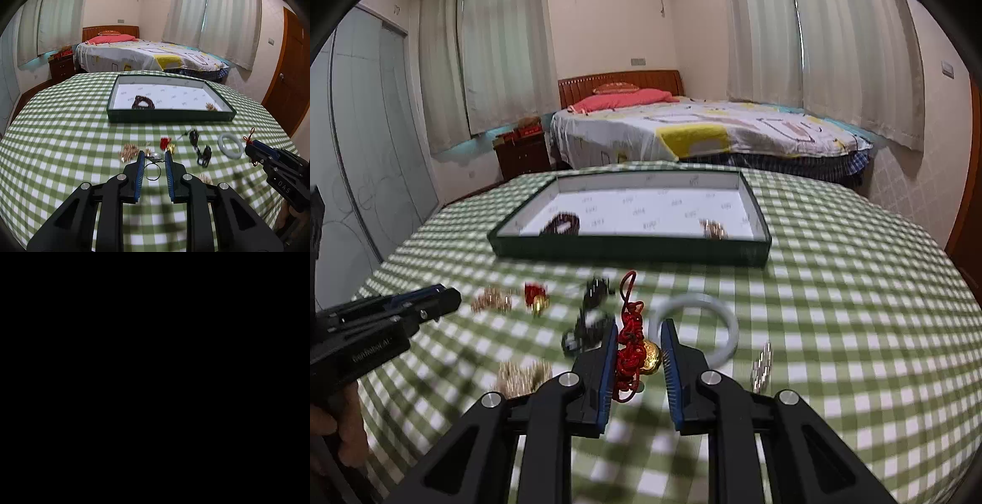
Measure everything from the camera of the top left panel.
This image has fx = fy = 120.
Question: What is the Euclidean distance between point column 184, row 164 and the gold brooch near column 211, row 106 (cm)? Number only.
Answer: 21.4

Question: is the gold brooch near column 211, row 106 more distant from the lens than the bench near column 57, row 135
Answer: yes

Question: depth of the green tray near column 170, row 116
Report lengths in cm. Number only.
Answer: 24.9

